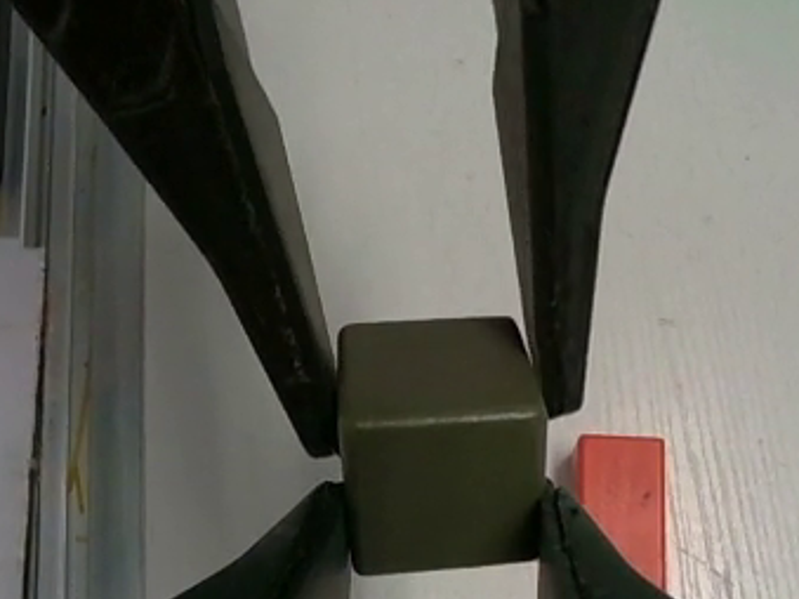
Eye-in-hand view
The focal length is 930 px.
If the grey-brown cube at (441, 402) is dragged toward the red-orange block at (618, 468), which side of the grey-brown cube at (441, 402) trails, left or right?
Answer: left
If the red-orange block at (618, 468) slid steadily rightward across the picture while the grey-brown cube at (441, 402) stayed put, would their side-to-side gap shrink at first?
Answer: no
If I tell someone to run a cable straight from the camera to one object, which needs less cable, the grey-brown cube at (441, 402) or the red-orange block at (618, 468)?
Answer: the grey-brown cube
Suppose the grey-brown cube at (441, 402) and the red-orange block at (618, 468) traded spots. Would the grey-brown cube at (441, 402) then be farther from the camera than the red-orange block at (618, 468)?
Answer: yes
